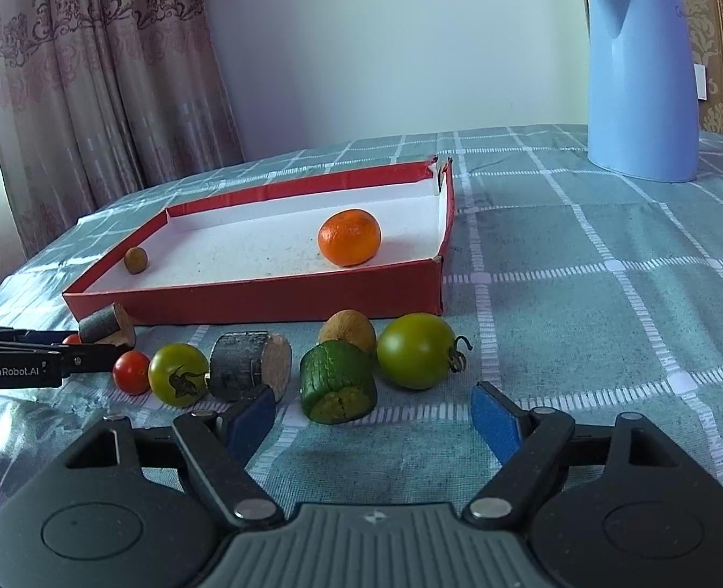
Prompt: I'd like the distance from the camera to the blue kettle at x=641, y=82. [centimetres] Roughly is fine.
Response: roughly 31 centimetres

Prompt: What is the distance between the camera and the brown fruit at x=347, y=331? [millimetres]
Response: roughly 190 millimetres

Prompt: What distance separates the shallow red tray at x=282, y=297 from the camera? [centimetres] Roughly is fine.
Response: roughly 23 centimetres

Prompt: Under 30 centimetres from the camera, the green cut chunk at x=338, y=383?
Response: yes

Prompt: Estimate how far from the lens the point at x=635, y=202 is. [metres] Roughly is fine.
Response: roughly 0.30 metres

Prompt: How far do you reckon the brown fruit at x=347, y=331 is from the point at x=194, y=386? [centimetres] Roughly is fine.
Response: roughly 8 centimetres

